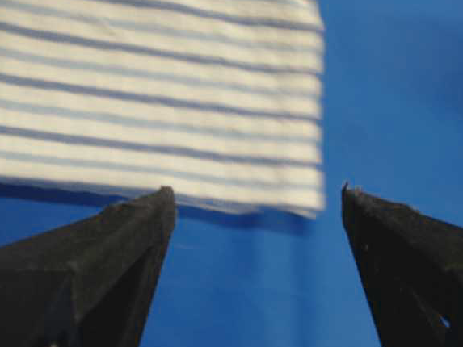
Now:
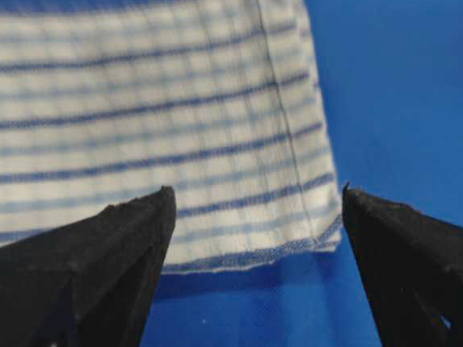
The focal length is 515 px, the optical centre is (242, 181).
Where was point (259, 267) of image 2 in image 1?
[239, 219]
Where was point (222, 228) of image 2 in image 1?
[216, 178]
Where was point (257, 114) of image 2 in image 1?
[260, 90]
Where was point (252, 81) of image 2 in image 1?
[263, 59]
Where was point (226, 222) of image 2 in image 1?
[220, 174]
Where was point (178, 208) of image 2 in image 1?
[180, 154]
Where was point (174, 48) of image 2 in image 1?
[201, 14]
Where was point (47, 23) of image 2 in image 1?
out of view
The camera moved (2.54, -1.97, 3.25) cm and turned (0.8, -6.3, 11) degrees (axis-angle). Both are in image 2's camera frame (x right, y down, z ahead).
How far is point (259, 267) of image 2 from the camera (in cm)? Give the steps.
Same point in image 1: (239, 219)
Lens distortion: small
Corrected for the turn = (239, 219) rotated by (-0.8, 6.3, -11) degrees = (304, 221)
Disparity in y = 221 − 267 = -46 px
Pixels from centre = 221 − 181 = 40 px
Depth = (focal length × move down − pixels from centre × move ahead) ÷ disparity = (515 × (-1.97) − 40 × 3.25) ÷ (-46) = (-1014.55 − 130) ÷ (-46) = -1144.55 ÷ (-46) = 24.9 cm
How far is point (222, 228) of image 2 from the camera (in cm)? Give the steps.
Same point in image 1: (216, 178)
Lens distortion: small
Corrected for the turn = (216, 178) rotated by (-0.8, 6.3, -11) degrees = (273, 185)
Disparity in x = 273 − 222 = 51 px
Pixels from centre = 273 − 242 = 31 px
Depth = (focal length × move right − pixels from centre × move ahead) ÷ disparity = (515 × 2.54 − 31 × 3.25) ÷ 51 = (1308.1 − 100.75) ÷ 51 = 1207.35 ÷ 51 = 23.7 cm
